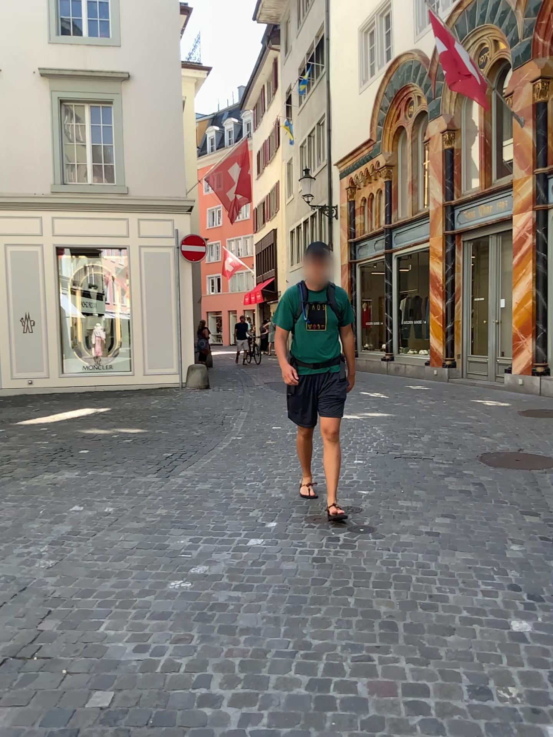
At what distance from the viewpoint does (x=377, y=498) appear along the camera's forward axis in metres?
4.51

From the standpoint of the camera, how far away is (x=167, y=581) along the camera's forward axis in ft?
10.4

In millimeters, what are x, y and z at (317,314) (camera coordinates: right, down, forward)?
(271, -363, 4238)

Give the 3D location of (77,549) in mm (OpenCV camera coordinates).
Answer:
(-1194, 1097, 3666)

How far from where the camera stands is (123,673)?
7.70 ft

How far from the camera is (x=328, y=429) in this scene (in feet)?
13.9

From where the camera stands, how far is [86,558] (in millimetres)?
3525

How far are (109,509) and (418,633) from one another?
2587 millimetres

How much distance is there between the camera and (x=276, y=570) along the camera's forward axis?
3264mm

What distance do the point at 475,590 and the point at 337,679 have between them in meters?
1.05

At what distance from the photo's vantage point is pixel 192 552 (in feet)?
11.7

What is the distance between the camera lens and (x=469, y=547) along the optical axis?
3.57 meters

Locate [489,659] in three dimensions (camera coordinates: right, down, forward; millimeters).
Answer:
(825, 1140, 2387)

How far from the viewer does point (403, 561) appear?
3.36 m

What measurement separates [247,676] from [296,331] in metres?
2.44

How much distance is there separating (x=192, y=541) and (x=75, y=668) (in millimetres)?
1372
